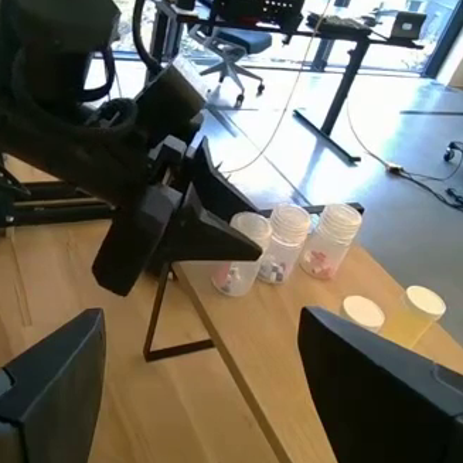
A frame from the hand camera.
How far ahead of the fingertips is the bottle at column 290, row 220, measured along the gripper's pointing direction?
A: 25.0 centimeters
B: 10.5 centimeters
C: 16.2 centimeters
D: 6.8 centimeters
A
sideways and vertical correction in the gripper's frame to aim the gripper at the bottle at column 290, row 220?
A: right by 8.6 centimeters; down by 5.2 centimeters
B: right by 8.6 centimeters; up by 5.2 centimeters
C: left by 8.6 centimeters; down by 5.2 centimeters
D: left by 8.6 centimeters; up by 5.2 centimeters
A
